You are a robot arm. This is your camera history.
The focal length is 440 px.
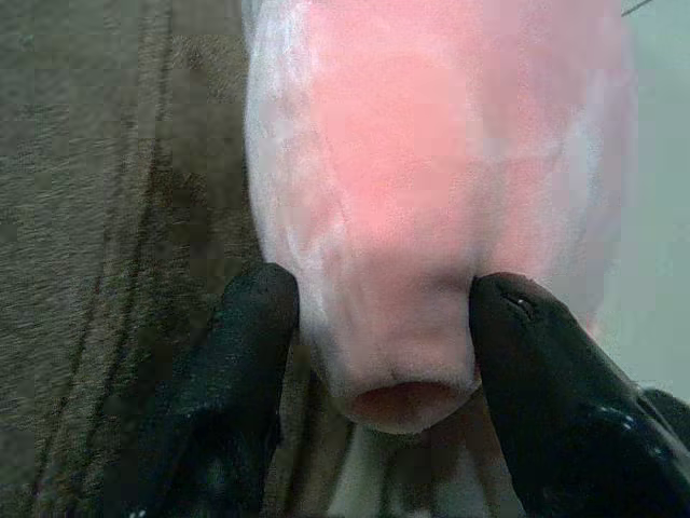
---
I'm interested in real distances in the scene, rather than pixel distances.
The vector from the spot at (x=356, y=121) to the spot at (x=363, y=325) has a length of 4.4 centimeters.
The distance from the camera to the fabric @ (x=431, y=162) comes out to 9.3 centimeters.
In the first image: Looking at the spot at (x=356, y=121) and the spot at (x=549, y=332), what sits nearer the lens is the spot at (x=549, y=332).
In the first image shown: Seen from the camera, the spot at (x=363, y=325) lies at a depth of 8.7 centimeters.
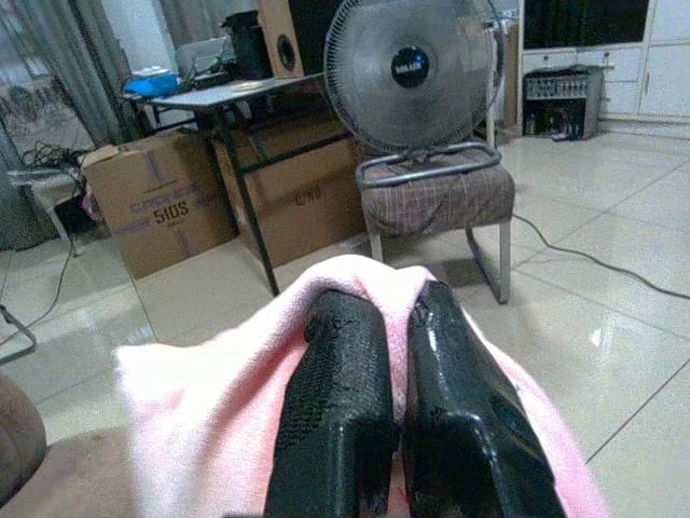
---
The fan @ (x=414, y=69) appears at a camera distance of 109.6 centimeters.
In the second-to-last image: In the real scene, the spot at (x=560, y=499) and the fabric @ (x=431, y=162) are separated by 6.4 centimeters, point to point.
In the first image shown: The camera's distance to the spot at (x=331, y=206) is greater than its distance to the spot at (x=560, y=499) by 2.6 centimeters.
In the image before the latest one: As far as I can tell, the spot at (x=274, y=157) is 10.4 centimeters from the camera.
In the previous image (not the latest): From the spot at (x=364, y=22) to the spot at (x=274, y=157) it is 3.8 centimeters.
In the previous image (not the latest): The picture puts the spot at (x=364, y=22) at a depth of 10.4 centimeters.
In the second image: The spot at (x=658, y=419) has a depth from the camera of 93.9 centimeters.
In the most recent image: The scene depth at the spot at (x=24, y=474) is 64.0 centimeters.
